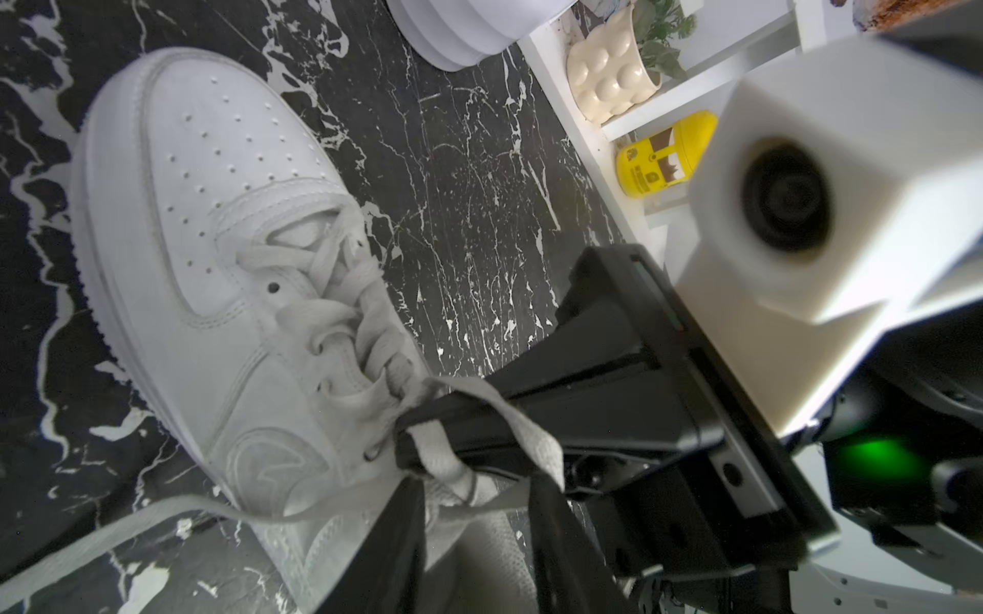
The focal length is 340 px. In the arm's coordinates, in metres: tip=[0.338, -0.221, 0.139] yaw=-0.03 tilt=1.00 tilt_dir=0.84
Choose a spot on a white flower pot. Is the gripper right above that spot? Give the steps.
White flower pot: at (612, 84)
Going straight down, the gripper lands at: (463, 488)
Gap right in the image ≈ 0.274 m
Gap up in the image ≈ 0.348 m
Image right, in the arm's axes = (cos(yaw), sin(yaw)) = (cos(-0.03), sin(-0.03)) = (1.000, -0.030)
Image up, in the arm's axes = (-sin(yaw), cos(yaw)) = (0.030, 1.000)
Move = gap right · image right + gap up · image up = 0.274 · (1.000, -0.030) + 0.348 · (0.030, 1.000) = (0.284, 0.340) m
New position = tip + move = (0.338, -0.221) + (0.284, 0.340) = (0.622, 0.119) m
Distance to move = √(0.284² + 0.340²) = 0.443 m
Lined up (within 0.02 m)? 0.443 ≥ 0.02, so no
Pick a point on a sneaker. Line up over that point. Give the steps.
Sneaker: at (257, 337)
Going straight down, the gripper lands at: (463, 488)
Gap right in the image ≈ -0.044 m
Gap up in the image ≈ 0.044 m
Image right, in the arm's axes = (cos(yaw), sin(yaw)) = (cos(-0.03), sin(-0.03)) = (1.000, -0.030)
Image up, in the arm's axes = (-sin(yaw), cos(yaw)) = (0.030, 1.000)
Move = gap right · image right + gap up · image up = -0.044 · (1.000, -0.030) + 0.044 · (0.030, 1.000) = (-0.043, 0.045) m
New position = tip + move = (0.338, -0.221) + (-0.043, 0.045) = (0.295, -0.176) m
Distance to move = √((-0.043)² + 0.045²) = 0.062 m
Lined up before moving (within 0.02 m)? 0.062 ≥ 0.02, so no
